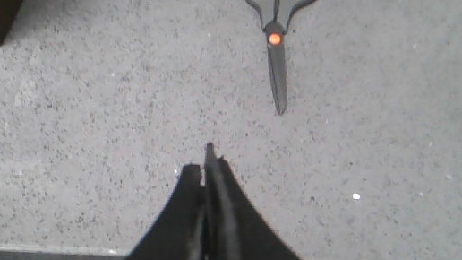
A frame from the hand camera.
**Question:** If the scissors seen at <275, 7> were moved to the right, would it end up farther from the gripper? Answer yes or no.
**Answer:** yes

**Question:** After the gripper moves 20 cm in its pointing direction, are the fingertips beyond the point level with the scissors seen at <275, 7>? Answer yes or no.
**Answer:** no

